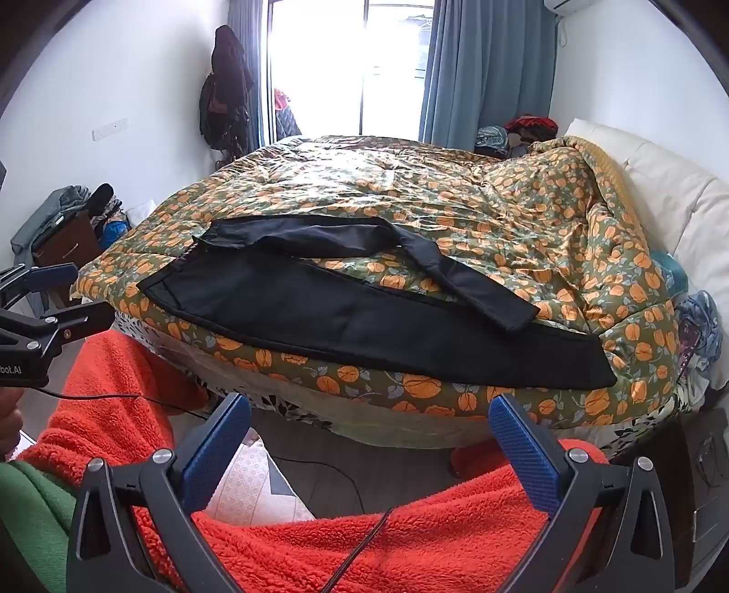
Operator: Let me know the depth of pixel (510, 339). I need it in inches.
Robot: about 16.7 inches
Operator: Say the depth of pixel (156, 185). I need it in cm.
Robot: about 175.0 centimetres
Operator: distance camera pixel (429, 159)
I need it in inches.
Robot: about 54.3 inches
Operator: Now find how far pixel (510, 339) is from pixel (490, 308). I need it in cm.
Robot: about 7.1 centimetres
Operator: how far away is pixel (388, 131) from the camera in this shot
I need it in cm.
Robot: about 244.4 centimetres
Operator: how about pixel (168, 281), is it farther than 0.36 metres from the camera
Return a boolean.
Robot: true
